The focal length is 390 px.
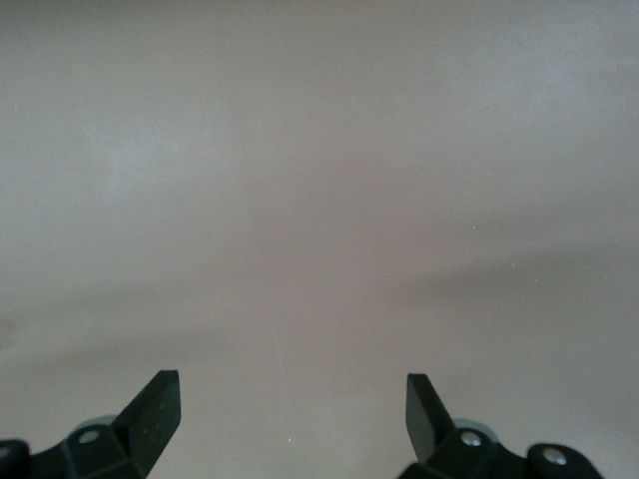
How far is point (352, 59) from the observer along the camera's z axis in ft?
1.628

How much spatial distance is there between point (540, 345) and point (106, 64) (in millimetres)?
720

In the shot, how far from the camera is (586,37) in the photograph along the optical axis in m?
0.485

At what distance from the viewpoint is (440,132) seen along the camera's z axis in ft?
1.676

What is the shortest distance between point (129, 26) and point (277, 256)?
1.168ft

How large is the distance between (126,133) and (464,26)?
1.525ft

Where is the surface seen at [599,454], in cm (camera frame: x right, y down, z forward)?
(42.8, 33.0, 59.2)

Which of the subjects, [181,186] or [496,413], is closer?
[181,186]

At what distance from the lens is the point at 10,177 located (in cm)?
53.4

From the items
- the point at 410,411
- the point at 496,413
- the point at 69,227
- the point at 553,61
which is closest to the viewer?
the point at 410,411

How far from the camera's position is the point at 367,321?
22.13 inches

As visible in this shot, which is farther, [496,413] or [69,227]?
[496,413]

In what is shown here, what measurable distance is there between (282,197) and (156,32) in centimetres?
26.6

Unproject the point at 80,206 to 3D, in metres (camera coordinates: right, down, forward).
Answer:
(-0.340, -0.049, 0.539)

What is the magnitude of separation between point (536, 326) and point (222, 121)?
1.739ft

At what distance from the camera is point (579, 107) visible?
0.500 meters

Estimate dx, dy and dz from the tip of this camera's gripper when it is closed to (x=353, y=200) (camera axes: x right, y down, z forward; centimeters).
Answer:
(5.4, -11.6, 36.6)

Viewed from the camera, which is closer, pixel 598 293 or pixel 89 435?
pixel 89 435

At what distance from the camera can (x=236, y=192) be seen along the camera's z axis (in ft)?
1.742

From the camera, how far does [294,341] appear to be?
1.871 feet

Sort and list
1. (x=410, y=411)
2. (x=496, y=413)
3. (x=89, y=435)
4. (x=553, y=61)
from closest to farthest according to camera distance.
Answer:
(x=89, y=435)
(x=410, y=411)
(x=553, y=61)
(x=496, y=413)

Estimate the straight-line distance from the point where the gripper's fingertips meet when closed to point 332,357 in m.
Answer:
0.426

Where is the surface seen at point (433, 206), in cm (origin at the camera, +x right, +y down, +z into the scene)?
(15.3, -4.8, 52.9)

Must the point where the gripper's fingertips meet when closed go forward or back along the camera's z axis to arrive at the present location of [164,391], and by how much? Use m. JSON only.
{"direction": "back", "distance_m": 0.030}

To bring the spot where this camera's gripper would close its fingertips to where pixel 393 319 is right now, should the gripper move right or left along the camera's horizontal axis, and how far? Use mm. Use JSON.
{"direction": "right", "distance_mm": 115}

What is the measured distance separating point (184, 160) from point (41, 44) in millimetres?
232

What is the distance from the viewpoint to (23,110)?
516 millimetres
